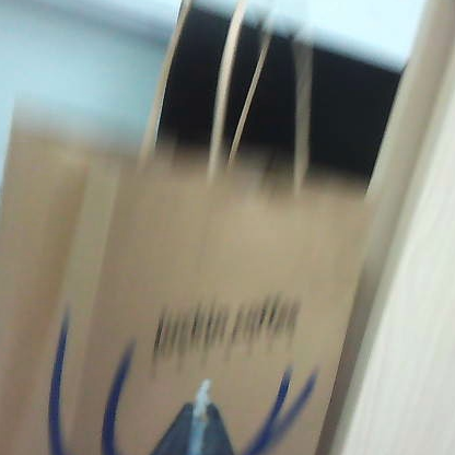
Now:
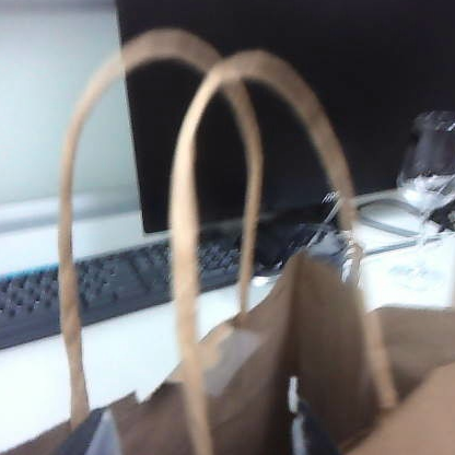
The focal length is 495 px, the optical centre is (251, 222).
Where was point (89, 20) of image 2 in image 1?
[146, 50]
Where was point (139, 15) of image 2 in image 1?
[187, 51]
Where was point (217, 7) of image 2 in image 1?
[244, 61]
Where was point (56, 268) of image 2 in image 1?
hidden
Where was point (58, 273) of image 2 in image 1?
hidden
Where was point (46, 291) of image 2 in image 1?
hidden
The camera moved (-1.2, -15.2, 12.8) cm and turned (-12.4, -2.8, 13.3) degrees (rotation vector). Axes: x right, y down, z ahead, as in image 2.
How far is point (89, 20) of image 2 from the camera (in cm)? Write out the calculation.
Same point in image 1: (146, 50)
Lens distortion: small
With the camera's turn undone = (146, 50) rotated by (12.4, 2.8, -13.3) degrees = (109, -48)
Parallax in y = -48 - 20 = -68 px
Pixels from centre = -48 - 222 = -270 px
Depth = (focal length * move down - pixels from centre * move ahead) / parallax = (495 * (-15.2) - (-270) * 12.8) / (-68) = (-7524 - (-3456)) / (-68) = -4068 / (-68) = 59.8 cm
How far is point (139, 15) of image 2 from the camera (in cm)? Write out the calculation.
Same point in image 1: (187, 51)
Lens distortion: small
With the camera's turn undone = (187, 51) rotated by (12.4, 2.8, -13.3) degrees = (152, -59)
Parallax in y = -59 - 15 = -74 px
Pixels from centre = -59 - 222 = -281 px
Depth = (focal length * move down - pixels from centre * move ahead) / parallax = (495 * (-15.2) - (-281) * 12.8) / (-74) = (-7524 - (-3596.8)) / (-74) = -3927.2 / (-74) = 53.1 cm
